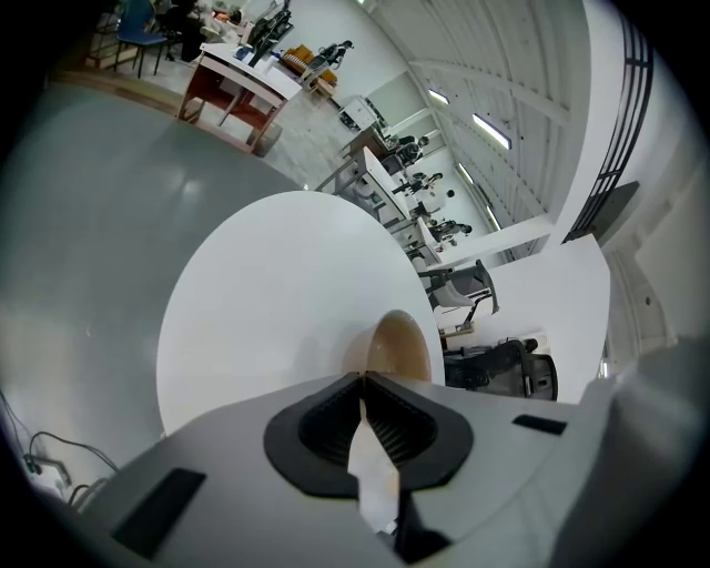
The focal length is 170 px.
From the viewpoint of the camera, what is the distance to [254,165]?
2.794 ft

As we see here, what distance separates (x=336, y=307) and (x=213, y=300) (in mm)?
114

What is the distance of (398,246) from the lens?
371 mm

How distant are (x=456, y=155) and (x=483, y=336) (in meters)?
5.524

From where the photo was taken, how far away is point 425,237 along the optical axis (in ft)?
6.544

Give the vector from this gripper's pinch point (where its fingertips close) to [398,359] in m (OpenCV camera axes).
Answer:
(0.036, 0.024, 0.058)

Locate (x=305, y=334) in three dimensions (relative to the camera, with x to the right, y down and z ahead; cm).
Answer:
(-4.4, 4.0, 13.7)

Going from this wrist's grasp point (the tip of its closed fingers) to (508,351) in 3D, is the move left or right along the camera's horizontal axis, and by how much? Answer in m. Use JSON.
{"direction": "right", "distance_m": 0.841}

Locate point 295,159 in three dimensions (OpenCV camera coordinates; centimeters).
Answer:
(-73.1, -151.4, 163.5)

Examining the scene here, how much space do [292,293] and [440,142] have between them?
698.6 centimetres

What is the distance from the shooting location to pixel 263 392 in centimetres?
9.5

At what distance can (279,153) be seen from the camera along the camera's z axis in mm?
1439

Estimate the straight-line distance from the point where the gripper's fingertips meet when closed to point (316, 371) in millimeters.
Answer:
52

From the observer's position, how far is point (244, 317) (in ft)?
0.332

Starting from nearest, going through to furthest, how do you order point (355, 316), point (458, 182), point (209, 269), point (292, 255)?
point (209, 269)
point (292, 255)
point (355, 316)
point (458, 182)

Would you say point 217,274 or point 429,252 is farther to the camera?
point 429,252

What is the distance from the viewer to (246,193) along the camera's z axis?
0.786 metres

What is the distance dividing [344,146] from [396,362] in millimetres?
3880

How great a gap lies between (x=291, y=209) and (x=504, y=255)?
17.718 feet

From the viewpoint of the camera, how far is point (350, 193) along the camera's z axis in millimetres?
1469

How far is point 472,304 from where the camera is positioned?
1.250 meters

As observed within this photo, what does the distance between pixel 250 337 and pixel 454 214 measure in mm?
5614

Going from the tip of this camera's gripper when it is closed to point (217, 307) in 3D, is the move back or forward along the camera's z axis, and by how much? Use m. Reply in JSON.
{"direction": "back", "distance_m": 0.022}

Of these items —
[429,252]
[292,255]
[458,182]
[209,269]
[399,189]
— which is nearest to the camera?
[209,269]

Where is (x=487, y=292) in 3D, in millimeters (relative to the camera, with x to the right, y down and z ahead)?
(1501, 60, 1661)

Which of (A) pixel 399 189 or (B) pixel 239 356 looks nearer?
(B) pixel 239 356

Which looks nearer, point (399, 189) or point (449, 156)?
point (399, 189)
